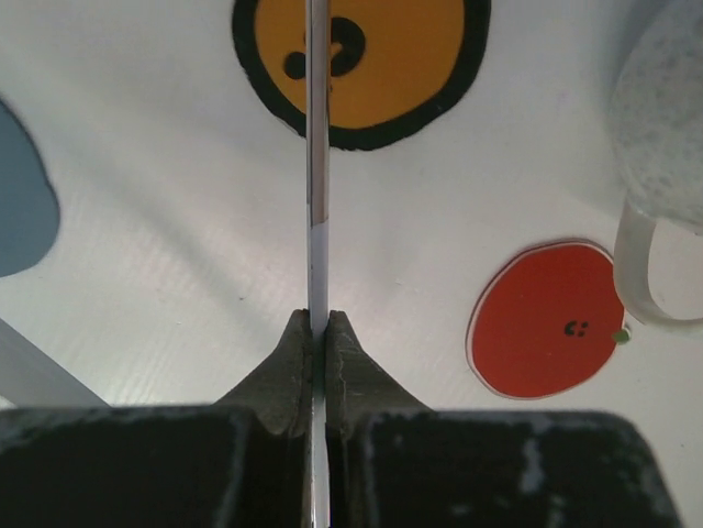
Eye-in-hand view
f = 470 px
Between the spot at pixel (631,156) and the spot at pixel (324,322), which is nearer the lens? Answer in a sentence. -> Out of the spot at pixel (324,322) and the spot at pixel (631,156), closest to the camera is the spot at pixel (324,322).
Let me know the depth of the orange coaster at (397,66). No need to be exact. Answer in a sentence. -> The distance between the camera and the orange coaster at (397,66) comes out to 18 centimeters.
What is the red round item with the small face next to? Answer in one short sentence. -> It is next to the handle of a pale speckled mug.
Checking: how far is the spot at pixel (379,149) from the orange coaster at (397,66)? No need to be exact. Answer in a sentence. -> Measured point to point, the spot at pixel (379,149) and the orange coaster at (397,66) are 3 centimeters apart.
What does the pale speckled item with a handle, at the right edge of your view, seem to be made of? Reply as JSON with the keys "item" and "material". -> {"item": "mug", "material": "ceramic"}
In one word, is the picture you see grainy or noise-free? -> Grainy
